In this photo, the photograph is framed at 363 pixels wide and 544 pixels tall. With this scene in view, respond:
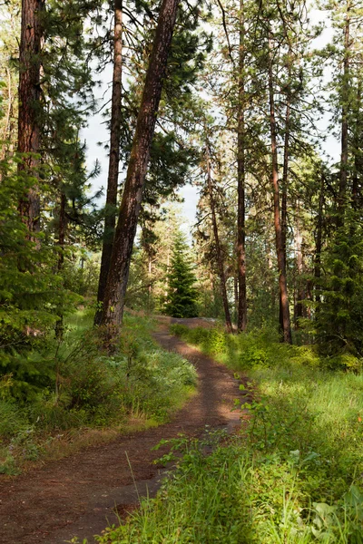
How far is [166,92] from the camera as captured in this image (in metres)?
12.7

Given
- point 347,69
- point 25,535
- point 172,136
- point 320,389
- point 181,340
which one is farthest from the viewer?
point 181,340

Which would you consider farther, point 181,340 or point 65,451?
point 181,340

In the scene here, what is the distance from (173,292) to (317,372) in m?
21.7

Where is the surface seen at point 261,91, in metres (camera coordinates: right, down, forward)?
(3.40, -7.67, 17.53)

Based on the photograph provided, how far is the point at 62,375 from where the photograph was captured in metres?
6.65

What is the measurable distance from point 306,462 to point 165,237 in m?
50.7

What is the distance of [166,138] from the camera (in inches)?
524

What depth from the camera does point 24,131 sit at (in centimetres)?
952

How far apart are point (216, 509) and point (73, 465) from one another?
2701 mm

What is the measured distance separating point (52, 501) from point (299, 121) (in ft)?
60.0

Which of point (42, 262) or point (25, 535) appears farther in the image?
point (42, 262)

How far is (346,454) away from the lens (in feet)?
14.9

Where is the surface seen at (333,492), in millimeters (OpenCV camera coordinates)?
(1222, 1776, 3326)

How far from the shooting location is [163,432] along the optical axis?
7.16 meters

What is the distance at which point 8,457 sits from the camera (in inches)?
192

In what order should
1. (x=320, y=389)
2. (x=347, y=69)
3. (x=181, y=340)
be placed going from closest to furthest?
(x=320, y=389) < (x=347, y=69) < (x=181, y=340)

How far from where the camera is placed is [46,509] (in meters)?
3.90

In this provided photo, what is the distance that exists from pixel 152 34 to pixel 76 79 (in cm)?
274

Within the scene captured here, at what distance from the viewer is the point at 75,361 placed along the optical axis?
23.9ft

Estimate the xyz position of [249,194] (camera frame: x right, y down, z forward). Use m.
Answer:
(3.47, -3.99, 21.27)

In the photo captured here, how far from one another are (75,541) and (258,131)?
696 inches

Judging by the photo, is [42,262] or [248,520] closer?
[248,520]
